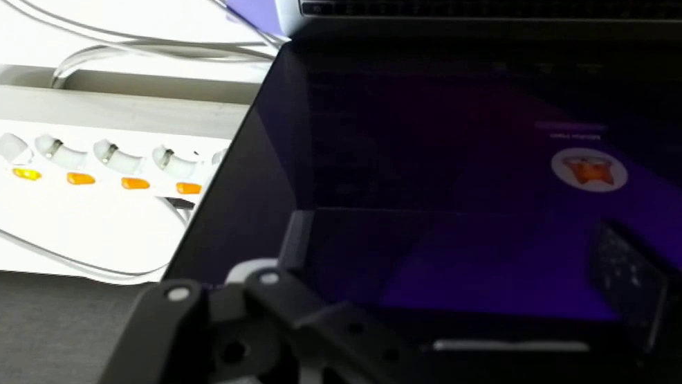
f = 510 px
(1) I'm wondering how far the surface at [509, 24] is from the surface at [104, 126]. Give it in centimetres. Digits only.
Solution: 26.7
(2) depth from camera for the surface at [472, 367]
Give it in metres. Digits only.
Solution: 0.089
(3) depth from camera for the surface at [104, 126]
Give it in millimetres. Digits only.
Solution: 344
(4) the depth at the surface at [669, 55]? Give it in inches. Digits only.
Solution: 11.2
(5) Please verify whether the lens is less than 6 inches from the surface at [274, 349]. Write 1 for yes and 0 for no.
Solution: 1
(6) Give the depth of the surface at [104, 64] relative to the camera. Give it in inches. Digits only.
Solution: 13.9
